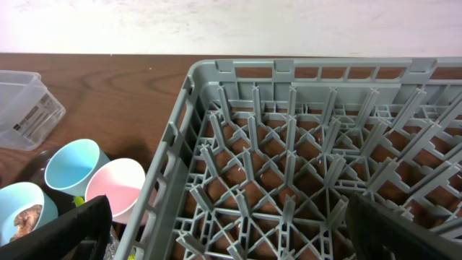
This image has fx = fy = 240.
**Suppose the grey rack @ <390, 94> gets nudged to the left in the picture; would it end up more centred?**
Yes.

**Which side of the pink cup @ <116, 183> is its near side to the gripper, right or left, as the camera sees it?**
Right.

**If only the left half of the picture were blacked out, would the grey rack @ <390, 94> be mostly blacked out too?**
No.

